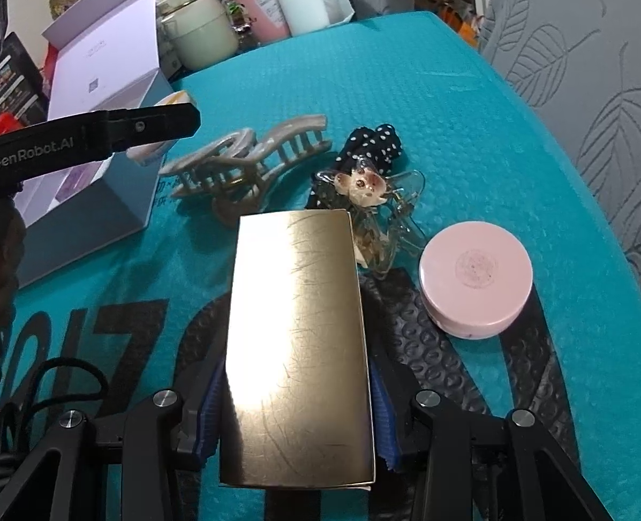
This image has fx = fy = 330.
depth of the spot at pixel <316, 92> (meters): 0.272
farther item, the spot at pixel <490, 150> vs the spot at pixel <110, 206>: spot at pixel <110, 206>
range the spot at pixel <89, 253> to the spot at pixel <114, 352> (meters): 0.118
